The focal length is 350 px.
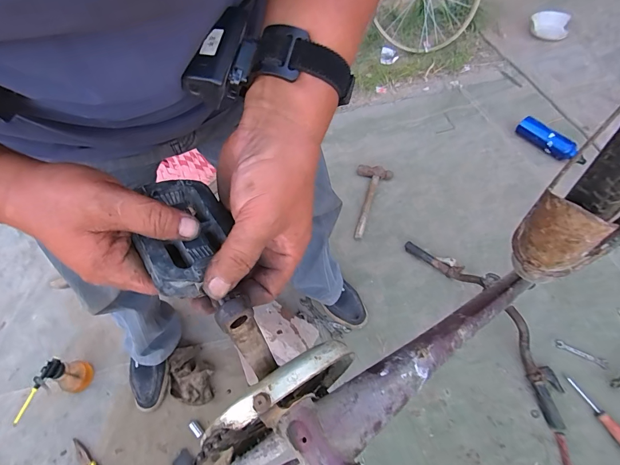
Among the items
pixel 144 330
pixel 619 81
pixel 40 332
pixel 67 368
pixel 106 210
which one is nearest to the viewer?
pixel 106 210

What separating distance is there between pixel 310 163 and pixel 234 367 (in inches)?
32.89

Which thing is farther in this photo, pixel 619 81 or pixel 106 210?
pixel 619 81

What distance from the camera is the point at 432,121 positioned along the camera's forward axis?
1.474 meters

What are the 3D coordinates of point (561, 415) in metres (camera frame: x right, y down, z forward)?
(0.570, 0.418, 0.845)

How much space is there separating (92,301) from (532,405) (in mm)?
972

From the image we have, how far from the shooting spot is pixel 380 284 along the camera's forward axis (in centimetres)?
105.5

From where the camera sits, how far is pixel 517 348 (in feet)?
2.965

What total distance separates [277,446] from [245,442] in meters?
0.107

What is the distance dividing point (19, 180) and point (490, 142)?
145.5 centimetres

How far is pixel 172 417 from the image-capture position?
2.820 ft

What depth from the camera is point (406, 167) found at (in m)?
1.332

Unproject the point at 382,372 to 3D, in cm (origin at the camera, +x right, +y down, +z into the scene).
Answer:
(7.3, 14.5, 36.6)

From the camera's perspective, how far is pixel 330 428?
317 millimetres

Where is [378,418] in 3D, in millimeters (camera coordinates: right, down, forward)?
(64, 177, 337)

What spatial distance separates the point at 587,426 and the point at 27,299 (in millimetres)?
1550

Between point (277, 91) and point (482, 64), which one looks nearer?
point (277, 91)

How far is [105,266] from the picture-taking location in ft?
0.706

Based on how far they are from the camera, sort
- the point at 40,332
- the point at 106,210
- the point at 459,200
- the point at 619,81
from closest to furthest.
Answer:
the point at 106,210
the point at 40,332
the point at 459,200
the point at 619,81

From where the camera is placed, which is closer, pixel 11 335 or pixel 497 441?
pixel 497 441

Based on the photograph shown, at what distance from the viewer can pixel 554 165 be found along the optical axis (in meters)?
1.221

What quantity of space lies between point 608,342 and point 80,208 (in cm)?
115.2

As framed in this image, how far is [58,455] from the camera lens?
82.2cm
